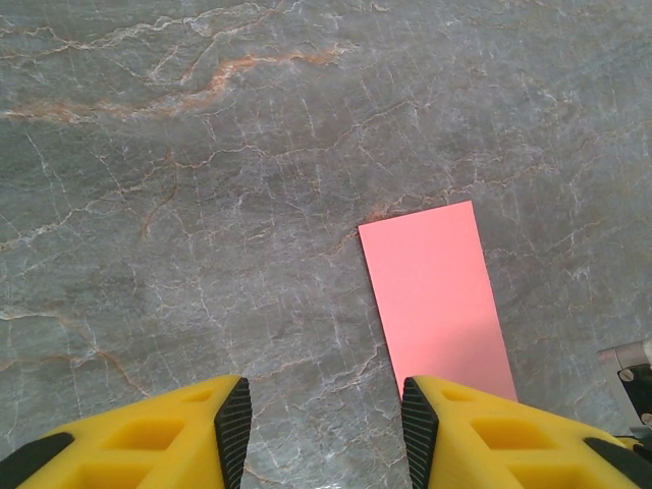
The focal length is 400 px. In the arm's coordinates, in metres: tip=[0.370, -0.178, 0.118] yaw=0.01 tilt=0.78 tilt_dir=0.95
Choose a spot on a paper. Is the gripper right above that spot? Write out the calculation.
Paper: at (429, 274)
Going straight down, the gripper lands at: (213, 351)
Error right in the image ≈ 0.132 m
Error up in the image ≈ 0.039 m
Image right, in the arm's axes = (cos(yaw), sin(yaw)) = (cos(0.01), sin(0.01)) = (1.000, 0.010)
Image up, in the arm's axes = (-sin(yaw), cos(yaw)) = (-0.010, 1.000)
Move = error right * image right + error up * image up = 0.132 * (1.000, 0.010) + 0.039 * (-0.010, 1.000) = (0.132, 0.040) m
Target = tip + move = (0.370, -0.178) + (0.132, 0.040) = (0.502, -0.138) m
Length of the move = sqrt(0.132^2 + 0.040^2) = 0.138 m
Lined up (within 0.02 m)? 0.138 >= 0.02, so no
